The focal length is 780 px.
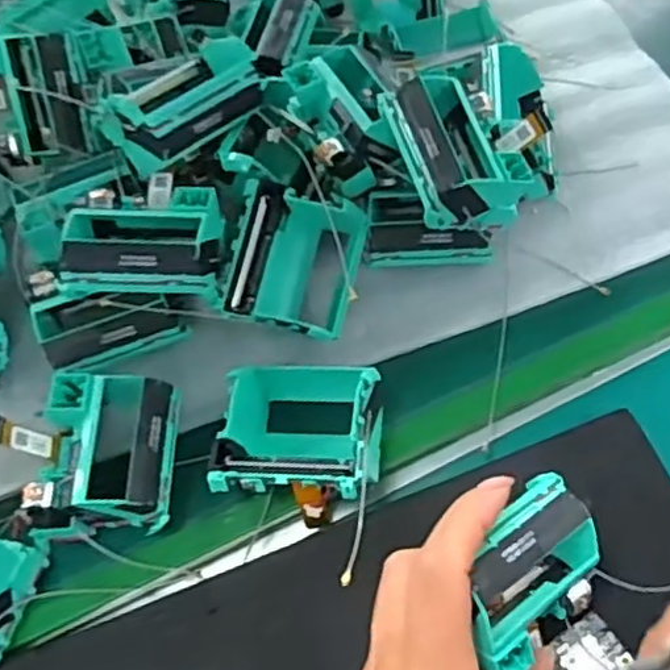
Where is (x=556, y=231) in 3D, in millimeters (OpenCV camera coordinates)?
(123, -58, 421)

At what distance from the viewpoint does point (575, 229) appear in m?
0.420

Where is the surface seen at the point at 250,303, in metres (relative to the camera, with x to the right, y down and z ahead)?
(-0.038, -0.015, 0.406)

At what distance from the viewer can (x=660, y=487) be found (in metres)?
0.339

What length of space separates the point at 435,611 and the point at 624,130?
32.0 centimetres

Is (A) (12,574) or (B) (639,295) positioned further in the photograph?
(B) (639,295)

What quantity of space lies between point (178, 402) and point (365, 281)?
0.111 metres

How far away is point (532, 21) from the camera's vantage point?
1.699ft

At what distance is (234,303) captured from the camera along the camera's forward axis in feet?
1.318

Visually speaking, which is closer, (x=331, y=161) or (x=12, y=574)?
(x=12, y=574)

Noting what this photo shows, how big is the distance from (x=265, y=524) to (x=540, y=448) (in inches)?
5.34

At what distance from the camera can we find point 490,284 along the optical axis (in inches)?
16.09

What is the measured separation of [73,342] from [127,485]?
8.2cm

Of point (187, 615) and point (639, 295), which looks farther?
point (639, 295)

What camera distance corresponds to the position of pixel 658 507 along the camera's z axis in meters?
0.335

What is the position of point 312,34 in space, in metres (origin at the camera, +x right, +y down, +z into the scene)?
(-0.008, -0.178, 0.490)

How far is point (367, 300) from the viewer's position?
1.363ft

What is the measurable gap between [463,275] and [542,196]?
0.223 ft

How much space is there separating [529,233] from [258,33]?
200 mm

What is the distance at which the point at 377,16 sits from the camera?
1.770 ft

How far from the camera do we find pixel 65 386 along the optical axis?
1.269 ft
